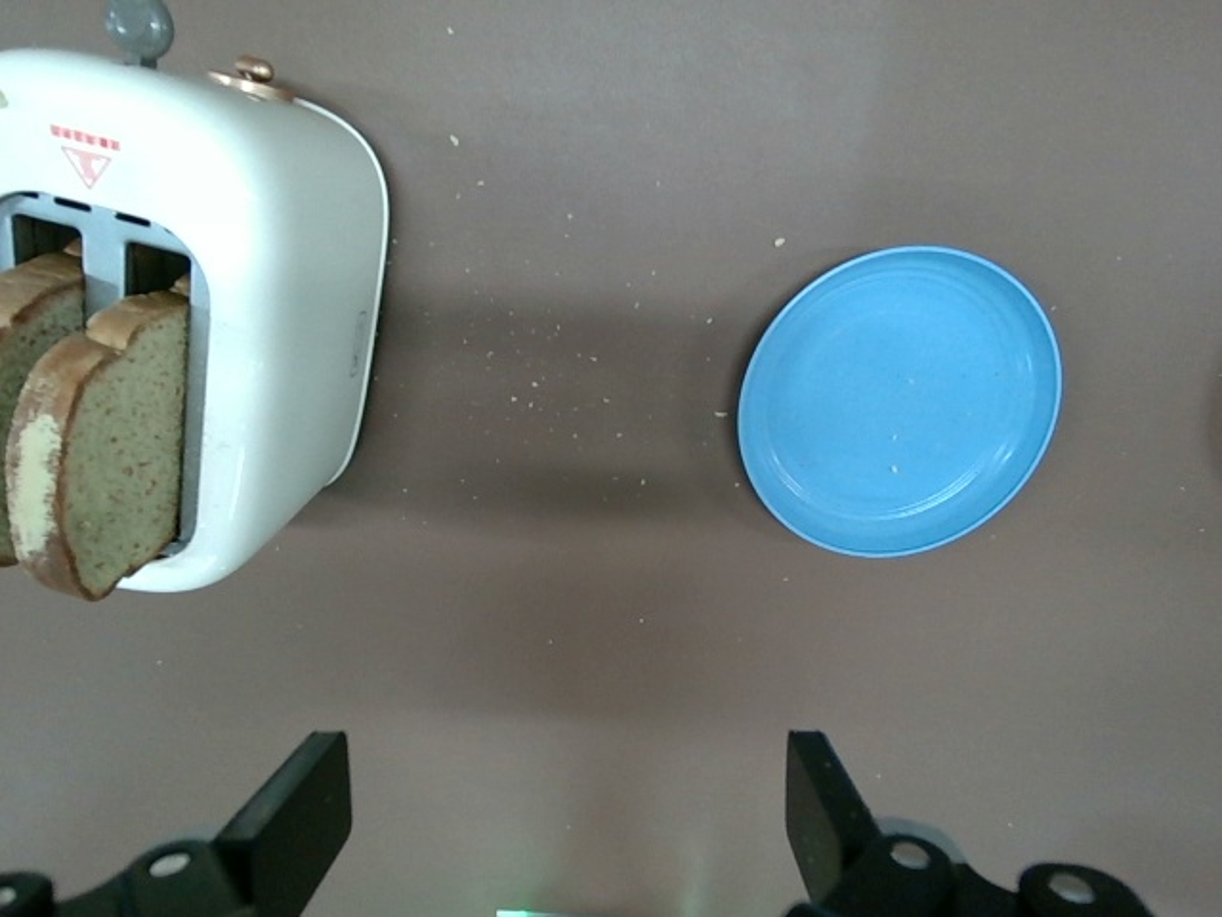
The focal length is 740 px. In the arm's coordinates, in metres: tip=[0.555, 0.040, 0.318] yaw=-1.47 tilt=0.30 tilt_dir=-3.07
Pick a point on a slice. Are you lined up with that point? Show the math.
Slice: at (96, 438)
Going straight down, the gripper lands at: (602, 367)
Gap right in the picture ≈ -0.171 m
Gap up in the picture ≈ 0.034 m (measured parallel to the ground, though from here the point appears below the landing spot)
Picture right, in the arm's axes = (cos(yaw), sin(yaw)) = (cos(-1.47), sin(-1.47)) = (0.101, -0.995)
Picture up, in the arm's axes = (-sin(yaw), cos(yaw)) = (0.995, 0.101)
Move = gap right * picture right + gap up * picture up = -0.171 * (0.101, -0.995) + 0.034 * (0.995, 0.101) = (0.017, 0.174) m
Target = tip + move = (0.555, 0.040) + (0.017, 0.174) = (0.572, 0.214) m
Distance to move = sqrt(0.017^2 + 0.174^2) = 0.175 m
Lined up (within 0.02 m)? 0.175 >= 0.02, so no
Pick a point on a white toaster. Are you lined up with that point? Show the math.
White toaster: at (235, 182)
Going straight down, the gripper lands at: (602, 367)
Gap right in the picture ≈ -0.133 m
Gap up in the picture ≈ 0.116 m
Picture right, in the arm's axes = (cos(yaw), sin(yaw)) = (cos(-1.47), sin(-1.47)) = (0.101, -0.995)
Picture up, in the arm's axes = (-sin(yaw), cos(yaw)) = (0.995, 0.101)
Move = gap right * picture right + gap up * picture up = -0.133 * (0.101, -0.995) + 0.116 * (0.995, 0.101) = (0.102, 0.144) m
Target = tip + move = (0.555, 0.040) + (0.102, 0.144) = (0.657, 0.184) m
Distance to move = sqrt(0.102^2 + 0.144^2) = 0.176 m
Lined up (within 0.02 m)? 0.176 >= 0.02, so no
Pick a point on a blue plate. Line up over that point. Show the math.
Blue plate: at (902, 386)
Going straight down, the gripper lands at: (602, 367)
Gap right in the picture ≈ 0.188 m
Gap up in the picture ≈ -0.015 m
Picture right, in the arm's axes = (cos(yaw), sin(yaw)) = (cos(-1.47), sin(-1.47)) = (0.101, -0.995)
Picture up, in the arm's axes = (-sin(yaw), cos(yaw)) = (0.995, 0.101)
Move = gap right * picture right + gap up * picture up = 0.188 * (0.101, -0.995) + (-0.015) * (0.995, 0.101) = (0.004, -0.189) m
Target = tip + move = (0.555, 0.040) + (0.004, -0.189) = (0.559, -0.149) m
Distance to move = sqrt(0.004^2 + (-0.189)^2) = 0.189 m
Lined up to begin with (within 0.02 m)? 0.189 >= 0.02, so no
